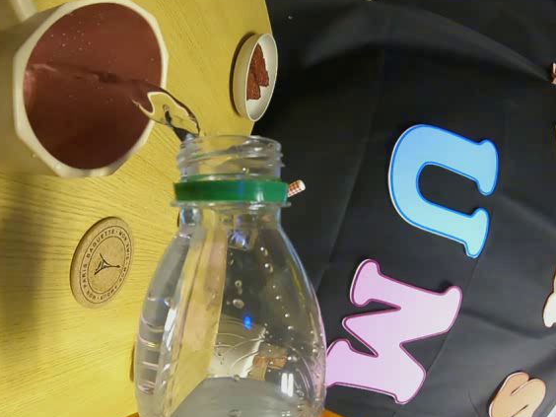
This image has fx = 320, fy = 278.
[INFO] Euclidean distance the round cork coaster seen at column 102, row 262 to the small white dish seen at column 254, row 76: 18.8 inches
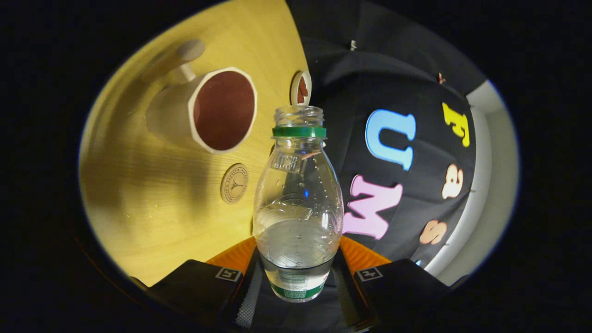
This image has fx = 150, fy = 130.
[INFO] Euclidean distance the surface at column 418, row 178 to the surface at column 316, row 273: 31.7 inches
